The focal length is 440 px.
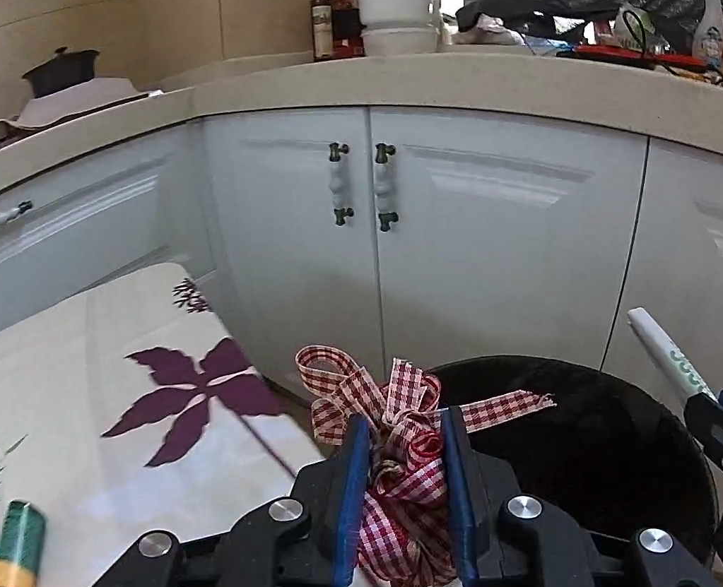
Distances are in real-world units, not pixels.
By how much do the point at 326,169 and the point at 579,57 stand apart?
473 millimetres

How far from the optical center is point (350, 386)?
13.8 cm

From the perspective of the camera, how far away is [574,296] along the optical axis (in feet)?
1.504

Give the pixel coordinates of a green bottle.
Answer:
[15,559]

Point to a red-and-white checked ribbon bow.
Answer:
(406, 467)

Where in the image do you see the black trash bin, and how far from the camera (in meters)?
(596, 446), 0.322 meters

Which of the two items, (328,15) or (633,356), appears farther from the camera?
(328,15)

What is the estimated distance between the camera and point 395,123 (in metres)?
0.505

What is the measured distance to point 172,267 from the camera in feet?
1.358

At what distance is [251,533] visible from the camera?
6.8cm

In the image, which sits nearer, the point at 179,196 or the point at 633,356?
the point at 633,356

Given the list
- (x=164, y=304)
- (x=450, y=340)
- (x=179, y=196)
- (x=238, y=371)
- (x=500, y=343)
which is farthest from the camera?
(x=179, y=196)

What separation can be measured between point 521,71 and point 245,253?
623 millimetres

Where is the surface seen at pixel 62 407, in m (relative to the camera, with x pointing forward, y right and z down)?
(0.237, -0.207, 0.073)

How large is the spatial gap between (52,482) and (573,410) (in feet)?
1.293

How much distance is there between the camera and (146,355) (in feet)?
0.925

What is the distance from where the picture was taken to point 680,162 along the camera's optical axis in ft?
1.043

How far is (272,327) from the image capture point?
896 mm

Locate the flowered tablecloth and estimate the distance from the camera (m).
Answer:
(66, 403), 0.240 m

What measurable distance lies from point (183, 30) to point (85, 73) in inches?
10.03

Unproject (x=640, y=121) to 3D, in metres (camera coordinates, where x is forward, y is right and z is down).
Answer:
(0.309, 0.245, -0.160)
